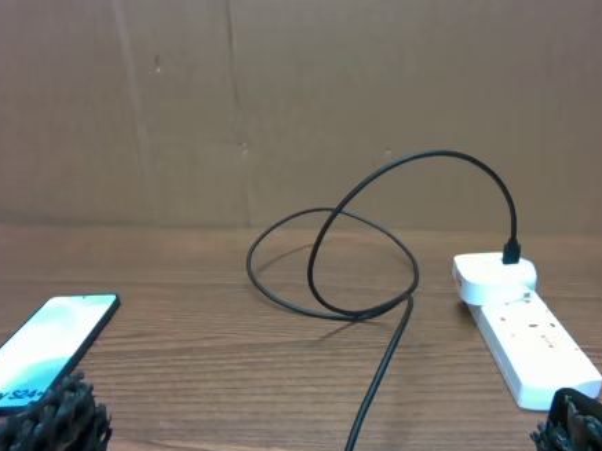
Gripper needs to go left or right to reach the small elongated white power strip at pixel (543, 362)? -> Right
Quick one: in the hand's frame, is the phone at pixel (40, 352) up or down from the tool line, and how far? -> 17.5 centimeters down
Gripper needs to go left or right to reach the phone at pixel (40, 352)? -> Left
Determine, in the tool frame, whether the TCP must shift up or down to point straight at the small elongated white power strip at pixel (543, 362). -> Down
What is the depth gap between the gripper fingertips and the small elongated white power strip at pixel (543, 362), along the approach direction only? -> About 20.0 centimeters
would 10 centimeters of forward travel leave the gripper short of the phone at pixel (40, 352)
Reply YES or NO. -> YES
